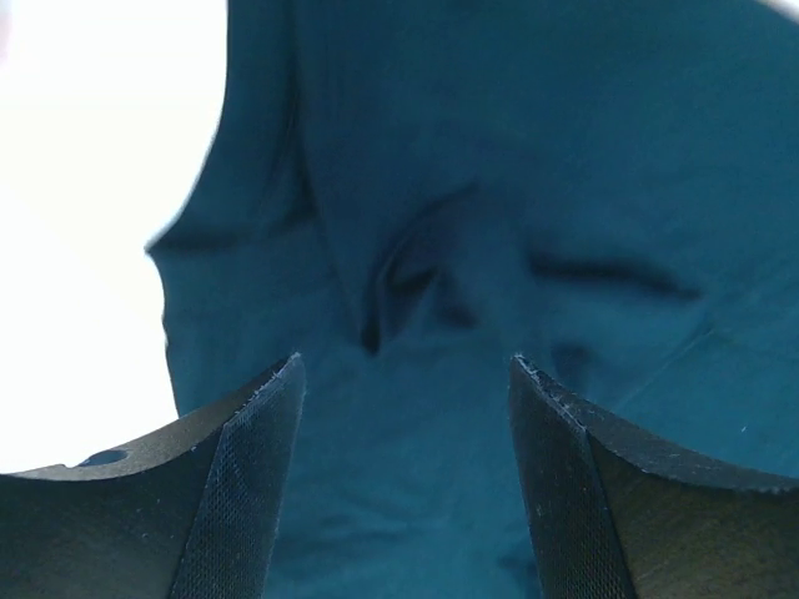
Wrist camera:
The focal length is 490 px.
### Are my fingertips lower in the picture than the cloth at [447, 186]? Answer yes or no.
Yes

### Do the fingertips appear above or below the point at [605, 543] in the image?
Above

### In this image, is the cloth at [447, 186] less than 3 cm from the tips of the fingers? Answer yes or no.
No

